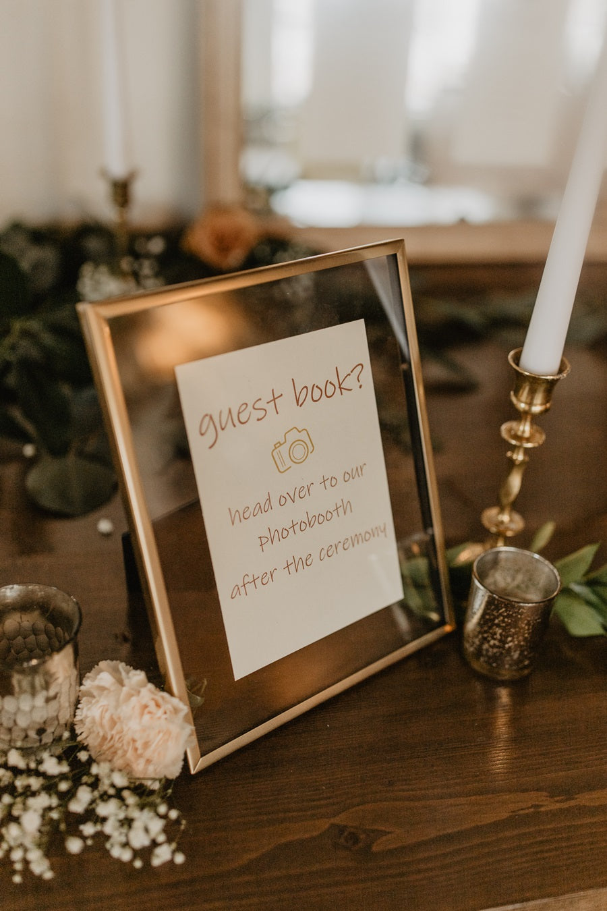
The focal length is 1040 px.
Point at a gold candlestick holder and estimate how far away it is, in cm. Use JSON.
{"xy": [521, 445], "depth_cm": 64.1}
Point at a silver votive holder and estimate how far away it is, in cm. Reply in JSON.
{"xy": [508, 611], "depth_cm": 59.7}
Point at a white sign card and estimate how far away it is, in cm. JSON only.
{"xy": [292, 489], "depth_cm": 57.3}
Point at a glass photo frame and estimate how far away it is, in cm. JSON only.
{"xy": [275, 481], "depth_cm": 56.4}
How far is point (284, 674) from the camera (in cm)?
58.5
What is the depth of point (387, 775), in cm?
56.9
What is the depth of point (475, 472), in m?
0.84
